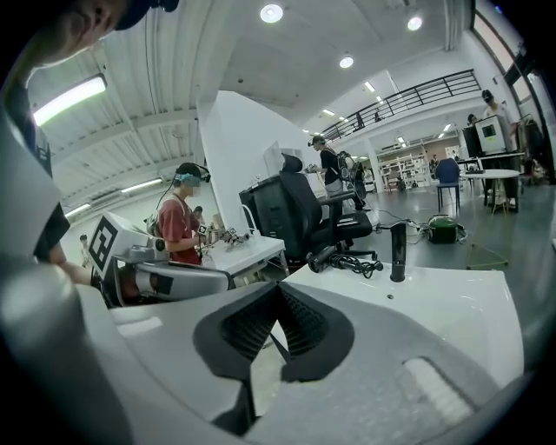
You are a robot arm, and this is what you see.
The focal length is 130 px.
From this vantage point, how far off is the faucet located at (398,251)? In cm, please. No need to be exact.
Its depth is about 27 cm.
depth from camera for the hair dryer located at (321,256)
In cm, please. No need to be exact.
The hair dryer located at (321,256) sits about 48 cm away.
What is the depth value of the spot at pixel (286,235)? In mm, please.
Around 1367 mm.
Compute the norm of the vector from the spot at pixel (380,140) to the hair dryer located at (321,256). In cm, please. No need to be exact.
606 cm or so.
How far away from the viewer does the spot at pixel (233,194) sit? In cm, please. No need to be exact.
149 cm or so.
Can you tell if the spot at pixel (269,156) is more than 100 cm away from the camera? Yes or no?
yes
